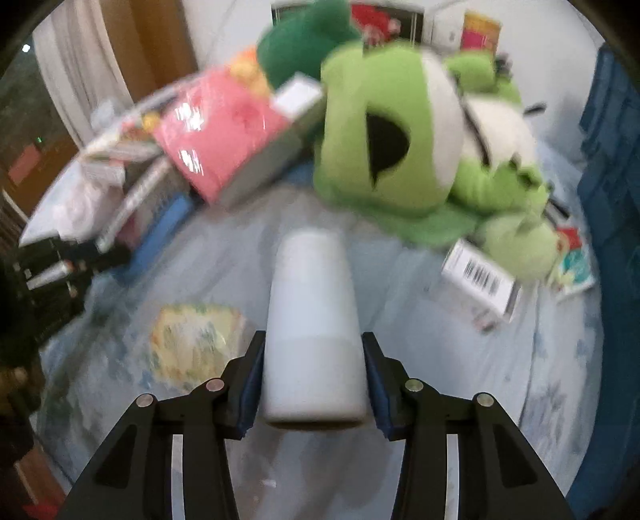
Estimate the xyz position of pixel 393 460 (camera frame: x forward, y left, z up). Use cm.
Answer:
(11.0, -4.6, -11.0)

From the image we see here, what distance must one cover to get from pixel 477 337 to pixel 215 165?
0.769 feet

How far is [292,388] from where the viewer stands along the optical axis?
82 mm

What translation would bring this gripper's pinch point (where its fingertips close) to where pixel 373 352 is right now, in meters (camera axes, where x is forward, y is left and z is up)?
(-0.033, -0.023, 0.004)

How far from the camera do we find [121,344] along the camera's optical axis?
152 mm

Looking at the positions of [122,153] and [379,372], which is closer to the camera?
[379,372]

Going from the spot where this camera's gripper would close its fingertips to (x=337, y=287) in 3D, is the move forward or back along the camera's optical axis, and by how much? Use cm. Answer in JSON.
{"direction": "back", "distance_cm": 2.7}

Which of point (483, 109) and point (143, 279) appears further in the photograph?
point (143, 279)

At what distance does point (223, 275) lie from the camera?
17.6cm

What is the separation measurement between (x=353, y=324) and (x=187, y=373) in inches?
4.67

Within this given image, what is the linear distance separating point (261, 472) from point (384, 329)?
0.120 metres

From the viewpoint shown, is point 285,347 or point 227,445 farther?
point 227,445

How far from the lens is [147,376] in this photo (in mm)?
140

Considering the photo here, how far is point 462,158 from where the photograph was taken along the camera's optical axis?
0.137 m

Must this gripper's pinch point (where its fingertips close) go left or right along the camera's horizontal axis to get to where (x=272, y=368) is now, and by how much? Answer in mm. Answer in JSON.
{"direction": "left", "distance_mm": 18}

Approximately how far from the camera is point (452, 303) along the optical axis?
151 mm

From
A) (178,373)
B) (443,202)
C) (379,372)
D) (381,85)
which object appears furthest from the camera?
(443,202)

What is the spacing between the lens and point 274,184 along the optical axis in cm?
21.7

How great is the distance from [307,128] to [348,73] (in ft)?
0.292

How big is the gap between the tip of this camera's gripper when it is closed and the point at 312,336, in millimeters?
41

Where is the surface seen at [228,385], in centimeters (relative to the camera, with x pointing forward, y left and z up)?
(7.8, 3.1, -4.0)

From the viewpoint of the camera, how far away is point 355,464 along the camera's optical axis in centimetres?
11.1

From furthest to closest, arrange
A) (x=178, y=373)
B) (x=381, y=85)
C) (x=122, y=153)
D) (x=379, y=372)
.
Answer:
(x=122, y=153), (x=178, y=373), (x=381, y=85), (x=379, y=372)

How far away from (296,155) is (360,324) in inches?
6.60

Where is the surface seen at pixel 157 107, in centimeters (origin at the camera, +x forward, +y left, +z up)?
(30.4, 28.7, 30.2)

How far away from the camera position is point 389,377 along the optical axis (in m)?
0.080

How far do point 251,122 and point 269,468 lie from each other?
0.247m
